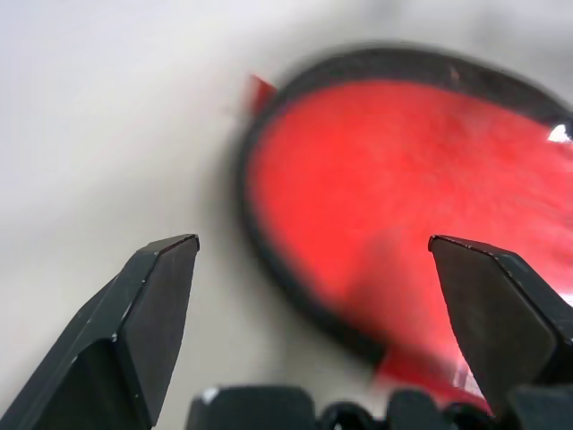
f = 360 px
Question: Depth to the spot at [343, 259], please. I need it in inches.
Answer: 5.4 in.

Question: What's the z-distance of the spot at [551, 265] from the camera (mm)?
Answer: 152 mm.

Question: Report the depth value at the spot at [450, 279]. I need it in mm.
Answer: 93 mm.

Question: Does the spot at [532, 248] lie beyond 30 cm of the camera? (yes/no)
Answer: No.

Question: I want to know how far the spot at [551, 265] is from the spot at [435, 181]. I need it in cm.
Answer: 6.1 cm.

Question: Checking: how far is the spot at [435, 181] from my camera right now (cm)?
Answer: 17.2 cm.

